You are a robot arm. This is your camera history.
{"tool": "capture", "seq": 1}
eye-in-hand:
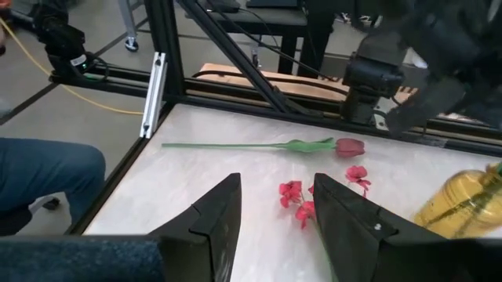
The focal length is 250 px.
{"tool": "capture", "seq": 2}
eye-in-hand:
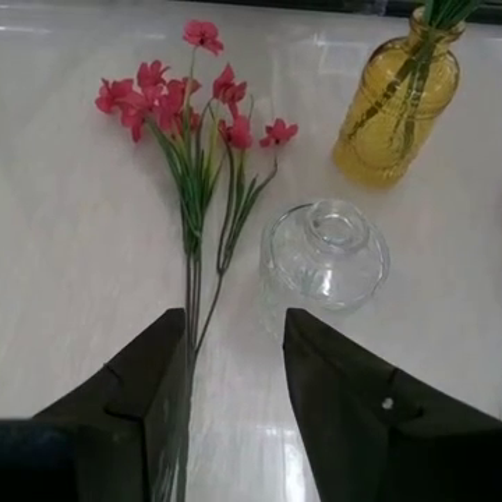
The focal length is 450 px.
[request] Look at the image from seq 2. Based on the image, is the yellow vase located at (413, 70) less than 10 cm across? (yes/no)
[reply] yes
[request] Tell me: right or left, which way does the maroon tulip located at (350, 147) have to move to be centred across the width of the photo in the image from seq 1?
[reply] left
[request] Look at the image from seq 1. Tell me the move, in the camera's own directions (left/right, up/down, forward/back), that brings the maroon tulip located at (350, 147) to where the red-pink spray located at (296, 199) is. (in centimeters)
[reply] left by 10.2 cm, down by 7.2 cm and back by 7.0 cm
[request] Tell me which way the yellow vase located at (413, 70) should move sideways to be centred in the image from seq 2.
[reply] left
